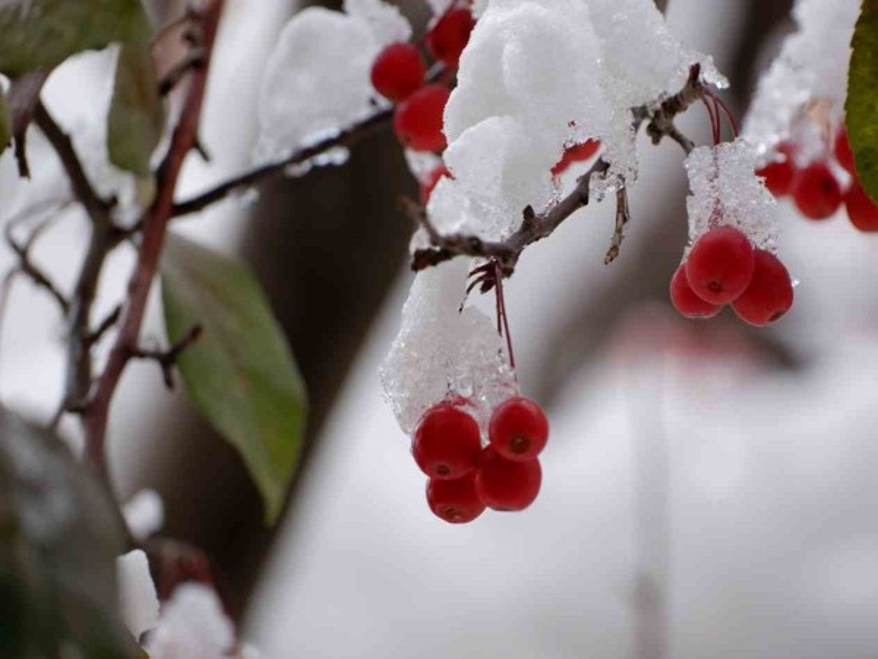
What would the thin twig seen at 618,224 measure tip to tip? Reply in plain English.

Approximately 1.1 centimetres.

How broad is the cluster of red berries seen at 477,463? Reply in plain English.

Probably around 1.8 centimetres.

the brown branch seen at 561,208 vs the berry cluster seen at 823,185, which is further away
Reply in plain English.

The berry cluster, by depth.

